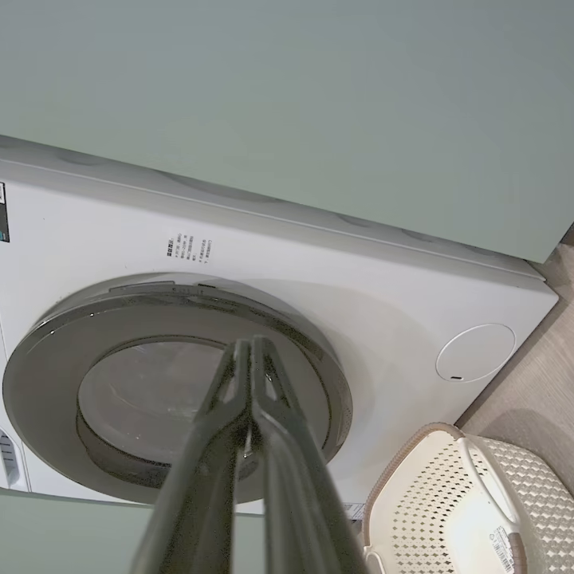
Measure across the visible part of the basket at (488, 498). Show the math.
True span ≈ 28.1 cm
Endpoints: (368, 498), (572, 498)
Span in pixels = 572 - 368 = 204 px
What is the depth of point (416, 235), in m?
0.48
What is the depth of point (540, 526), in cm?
39.8
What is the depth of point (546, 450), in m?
0.51
